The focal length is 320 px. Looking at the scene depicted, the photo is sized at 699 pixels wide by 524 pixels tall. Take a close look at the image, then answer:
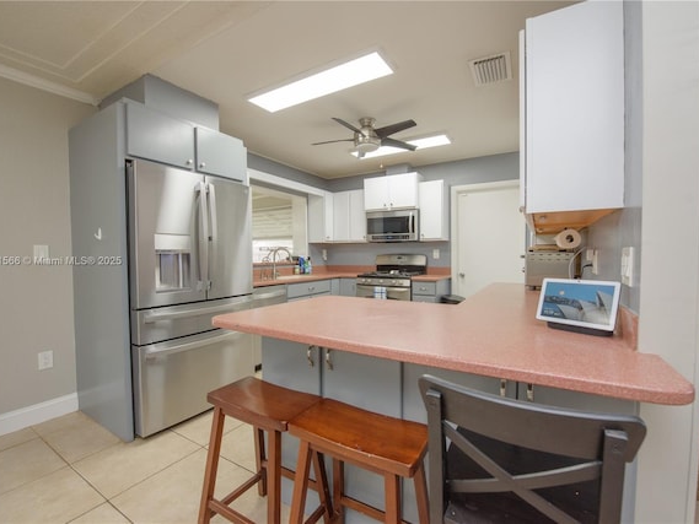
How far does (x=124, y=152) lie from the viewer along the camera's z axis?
202 centimetres

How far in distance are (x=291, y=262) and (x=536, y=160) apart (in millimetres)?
3883

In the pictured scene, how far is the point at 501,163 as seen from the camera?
3.99 m

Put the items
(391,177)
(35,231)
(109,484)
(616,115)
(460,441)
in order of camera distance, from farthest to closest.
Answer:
1. (391,177)
2. (35,231)
3. (109,484)
4. (616,115)
5. (460,441)

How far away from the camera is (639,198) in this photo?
0.87 m

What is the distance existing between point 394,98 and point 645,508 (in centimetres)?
266

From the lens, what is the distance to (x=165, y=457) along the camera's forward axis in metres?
1.93

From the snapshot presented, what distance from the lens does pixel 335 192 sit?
5.20m

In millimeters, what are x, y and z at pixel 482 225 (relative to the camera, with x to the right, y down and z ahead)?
(1761, -489, 4170)

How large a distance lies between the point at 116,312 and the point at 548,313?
2428 millimetres

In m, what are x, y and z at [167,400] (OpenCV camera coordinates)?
(-1.22, 0.93, 2.17)

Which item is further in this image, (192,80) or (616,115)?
(192,80)

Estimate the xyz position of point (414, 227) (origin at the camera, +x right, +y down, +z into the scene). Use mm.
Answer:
(874, -460, 4228)

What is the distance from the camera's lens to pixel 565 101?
42.7 inches

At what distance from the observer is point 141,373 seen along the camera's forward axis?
205 centimetres

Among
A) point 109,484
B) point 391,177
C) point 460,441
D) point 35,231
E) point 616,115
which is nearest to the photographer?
point 460,441

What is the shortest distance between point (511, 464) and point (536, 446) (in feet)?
1.00

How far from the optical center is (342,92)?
2469 mm

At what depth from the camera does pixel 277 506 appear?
1173mm

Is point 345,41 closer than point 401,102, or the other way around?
point 345,41

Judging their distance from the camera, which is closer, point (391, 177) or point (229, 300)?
point (229, 300)

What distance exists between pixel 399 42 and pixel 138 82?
183 cm

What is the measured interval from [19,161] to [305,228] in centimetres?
321
